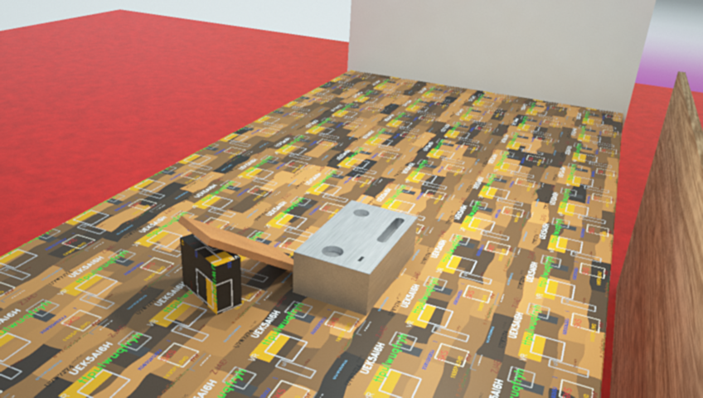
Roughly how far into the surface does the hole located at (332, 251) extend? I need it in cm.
1.0 centimeters
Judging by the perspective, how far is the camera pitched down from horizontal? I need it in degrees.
26 deg
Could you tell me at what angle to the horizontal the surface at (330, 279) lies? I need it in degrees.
90 deg
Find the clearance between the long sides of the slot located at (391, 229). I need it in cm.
1.7 centimeters
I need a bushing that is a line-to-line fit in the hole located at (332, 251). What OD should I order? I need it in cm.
3.4 centimeters
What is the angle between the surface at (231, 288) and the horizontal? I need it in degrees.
90 deg
